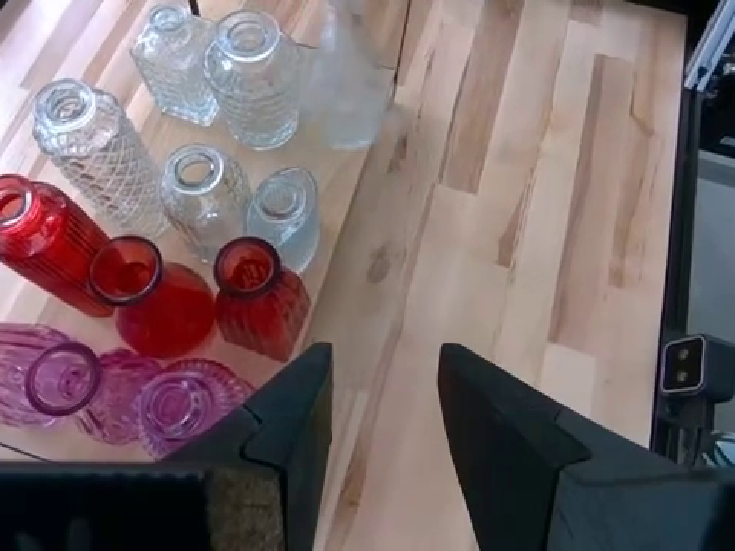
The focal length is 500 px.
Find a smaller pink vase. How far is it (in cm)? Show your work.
Pixel: (193, 395)
Edge pixels: (142, 432), (227, 369)
Size in the image = √((227 - 142)² + (432 - 369)²) = 106 px
Physical size ≈ 5.3 cm
Depth = focal length · physical size / size in the image = 500 · 5.3 / 106 = 25.0 cm
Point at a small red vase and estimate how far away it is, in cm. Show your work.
Pixel: (158, 293)
Edge pixels: (118, 328), (181, 265)
Size in the image = √((181 - 118)² + (328 - 265)²) = 89 px
Physical size ≈ 5.6 cm
Depth = focal length · physical size / size in the image = 500 · 5.6 / 89 = 31.5 cm
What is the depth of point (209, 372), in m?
0.26
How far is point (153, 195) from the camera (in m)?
0.36
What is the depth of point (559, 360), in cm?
41.9
